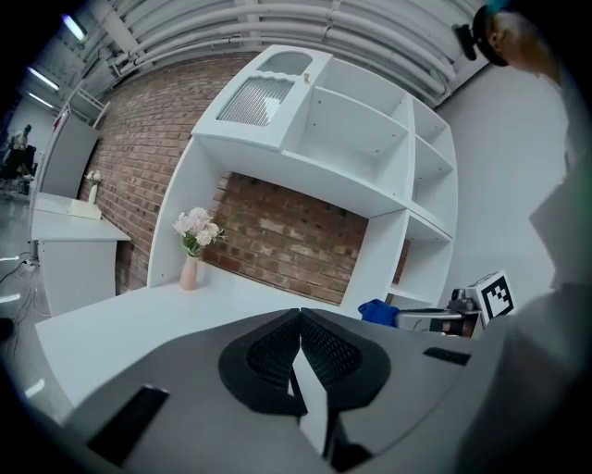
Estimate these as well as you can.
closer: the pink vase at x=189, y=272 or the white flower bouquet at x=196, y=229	white flower bouquet
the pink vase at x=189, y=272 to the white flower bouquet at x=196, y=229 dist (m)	0.18
